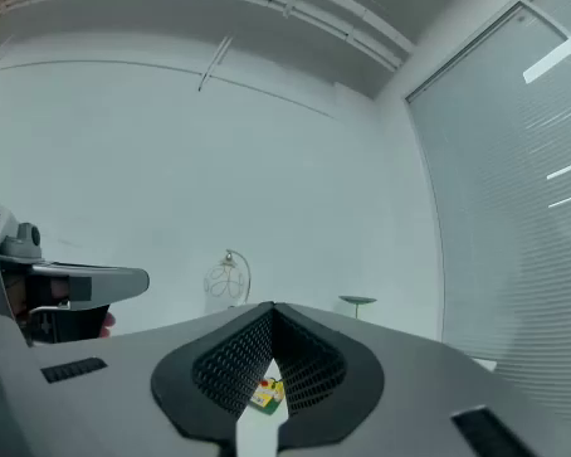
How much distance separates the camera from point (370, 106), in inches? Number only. 55.6
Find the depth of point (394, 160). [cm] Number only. 121.1
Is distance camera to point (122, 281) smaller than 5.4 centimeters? No
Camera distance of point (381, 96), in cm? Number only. 134.3
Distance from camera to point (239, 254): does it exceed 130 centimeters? No
